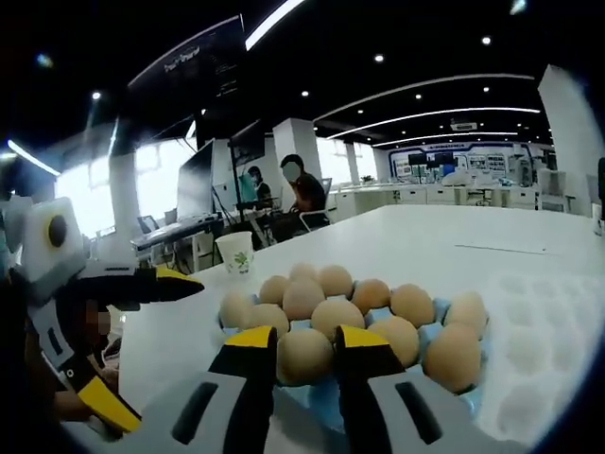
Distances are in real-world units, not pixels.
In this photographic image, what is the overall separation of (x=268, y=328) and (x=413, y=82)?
4.33m

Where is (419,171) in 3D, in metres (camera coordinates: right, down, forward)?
(3.163, -1.755, 4.730)

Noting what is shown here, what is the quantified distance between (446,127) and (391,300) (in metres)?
6.93

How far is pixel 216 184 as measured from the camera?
13.679 feet

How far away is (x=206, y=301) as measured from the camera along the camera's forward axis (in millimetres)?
285

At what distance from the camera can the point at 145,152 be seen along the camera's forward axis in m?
3.05

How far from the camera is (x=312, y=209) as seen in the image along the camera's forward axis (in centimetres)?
202.6

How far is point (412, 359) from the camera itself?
0.300ft

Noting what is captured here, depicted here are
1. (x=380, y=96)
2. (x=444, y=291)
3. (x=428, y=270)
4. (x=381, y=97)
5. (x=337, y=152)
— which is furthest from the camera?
(x=337, y=152)

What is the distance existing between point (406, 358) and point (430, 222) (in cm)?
56.4

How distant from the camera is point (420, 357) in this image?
0.309 ft

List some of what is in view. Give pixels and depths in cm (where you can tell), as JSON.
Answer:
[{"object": "brown egg", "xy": [304, 357], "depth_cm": 10.1}, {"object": "blue egg tray", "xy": [440, 313], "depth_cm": 13.2}, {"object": "white tray", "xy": [558, 317]}, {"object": "person", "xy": [301, 194], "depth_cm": 198.3}]

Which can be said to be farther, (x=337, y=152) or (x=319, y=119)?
(x=337, y=152)

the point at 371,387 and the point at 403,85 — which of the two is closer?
the point at 371,387

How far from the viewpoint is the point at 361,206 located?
3.16 m

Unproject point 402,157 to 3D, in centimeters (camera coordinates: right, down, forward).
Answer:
(300.6, -240.4, 538.0)

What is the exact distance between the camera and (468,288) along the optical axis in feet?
0.62

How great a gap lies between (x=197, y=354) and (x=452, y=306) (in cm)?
24.8
